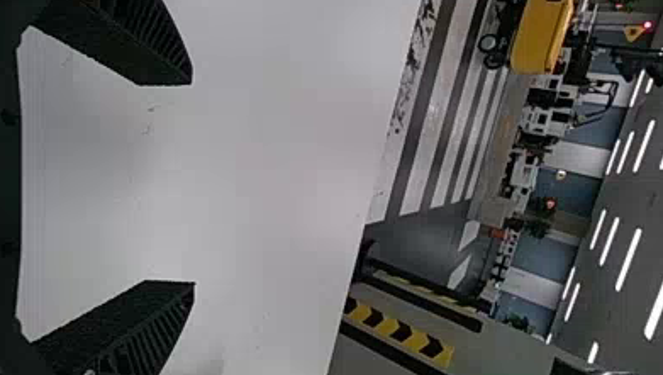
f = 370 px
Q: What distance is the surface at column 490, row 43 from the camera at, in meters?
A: It's about 3.735m away.
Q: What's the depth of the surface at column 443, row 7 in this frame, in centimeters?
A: Maybe 266.5cm.
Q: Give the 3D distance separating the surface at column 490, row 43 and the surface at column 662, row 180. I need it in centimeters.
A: The distance is about 509.3cm.
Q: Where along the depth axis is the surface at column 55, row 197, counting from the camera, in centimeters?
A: About 20.1cm.
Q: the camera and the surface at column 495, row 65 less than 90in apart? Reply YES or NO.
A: NO
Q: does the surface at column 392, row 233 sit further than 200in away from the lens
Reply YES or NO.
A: NO
